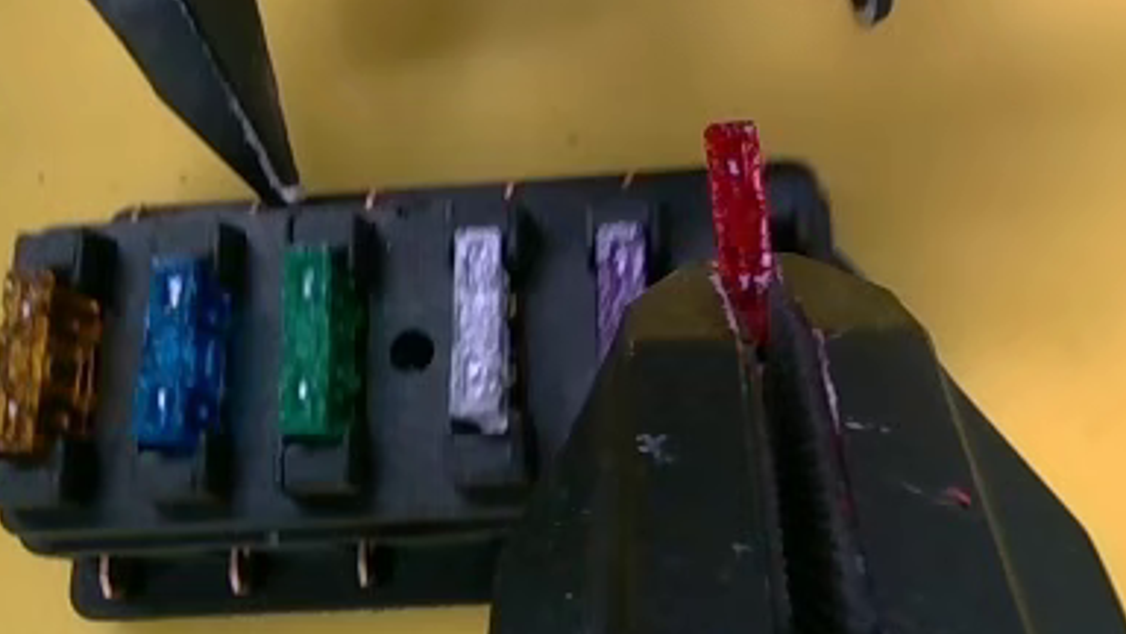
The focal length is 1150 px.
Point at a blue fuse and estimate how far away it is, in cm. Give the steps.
Location: (189, 309)
Edge pixels: (174, 454), (192, 258)
Apparent size = √((192 − 174)² + (454 − 258)²) = 197 px
True size ≈ 2.0 cm
Distance from the camera = focal length × true size / apparent size = 1150 × 2.0 / 197 = 11.7 cm
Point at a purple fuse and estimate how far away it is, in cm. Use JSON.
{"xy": [620, 242], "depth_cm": 11.6}
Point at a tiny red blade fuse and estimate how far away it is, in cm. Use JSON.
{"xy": [737, 171], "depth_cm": 10.5}
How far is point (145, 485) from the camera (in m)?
0.115
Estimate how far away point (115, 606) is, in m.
0.131
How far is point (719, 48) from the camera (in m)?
0.160
